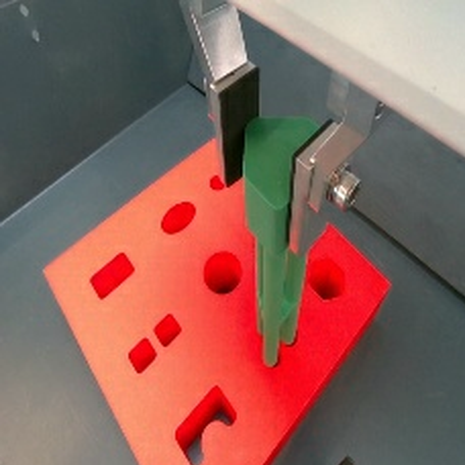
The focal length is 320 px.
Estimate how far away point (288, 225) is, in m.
0.141
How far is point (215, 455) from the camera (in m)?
0.225
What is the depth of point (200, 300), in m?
0.279
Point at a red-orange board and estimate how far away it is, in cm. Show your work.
Pixel: (158, 300)
Endpoints: (74, 246), (305, 413)
Span in pixels = sqrt((305 - 74)^2 + (413 - 246)^2) = 285 px
Real span ≈ 24.0 cm
Distance = focal length * real span / span in pixels = 320 * 24.0 / 285 = 26.9 cm
